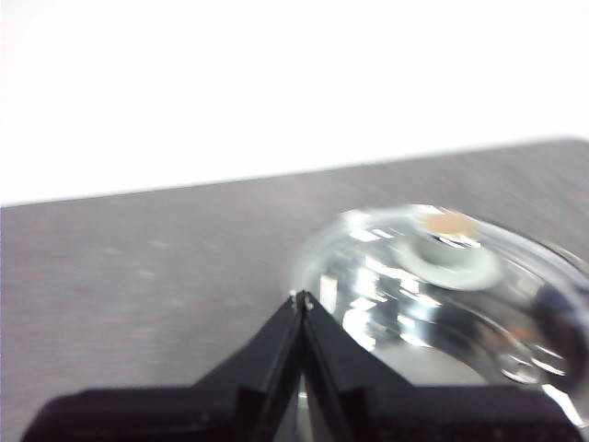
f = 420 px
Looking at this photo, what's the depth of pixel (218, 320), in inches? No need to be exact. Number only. 19
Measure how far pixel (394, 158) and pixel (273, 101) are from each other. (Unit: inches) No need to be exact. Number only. 11
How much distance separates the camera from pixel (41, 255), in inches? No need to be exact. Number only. 23
